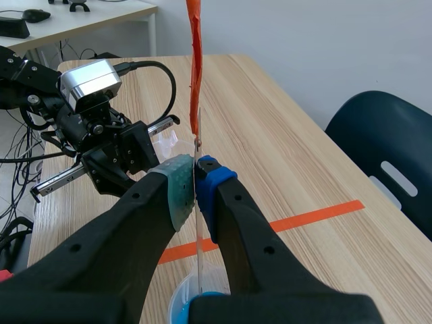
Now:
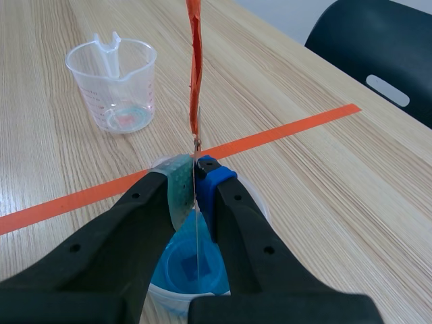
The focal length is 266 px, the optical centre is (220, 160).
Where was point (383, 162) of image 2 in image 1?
[374, 262]
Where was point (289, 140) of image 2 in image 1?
[297, 231]
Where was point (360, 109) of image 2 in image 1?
[363, 206]
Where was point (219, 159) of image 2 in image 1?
hidden
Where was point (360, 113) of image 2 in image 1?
[363, 210]
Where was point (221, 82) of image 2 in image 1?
[249, 167]
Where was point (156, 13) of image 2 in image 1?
[203, 87]
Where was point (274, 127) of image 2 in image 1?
[287, 217]
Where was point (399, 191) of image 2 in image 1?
[382, 293]
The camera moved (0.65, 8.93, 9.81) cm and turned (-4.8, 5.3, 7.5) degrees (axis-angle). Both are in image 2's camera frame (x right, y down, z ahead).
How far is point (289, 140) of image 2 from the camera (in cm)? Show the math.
In image 1: (297, 231)
Lens distortion: small
Corrected for the turn = (297, 231) rotated by (4.8, -5.3, -7.5) degrees = (277, 198)
Shift in y = 198 - 140 = 58 px
Pixels from centre = 198 - 160 = 38 px
Depth = (focal length * move down - pixels from centre * move ahead) / shift = (266 * 8.93 - 38 * 9.81) / 58 = (2375.38 - 372.78) / 58 = 2002.6 / 58 = 34.5 cm
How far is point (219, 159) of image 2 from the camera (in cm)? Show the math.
In image 1: hidden, so can't triangulate
Depth: about 31.1 cm
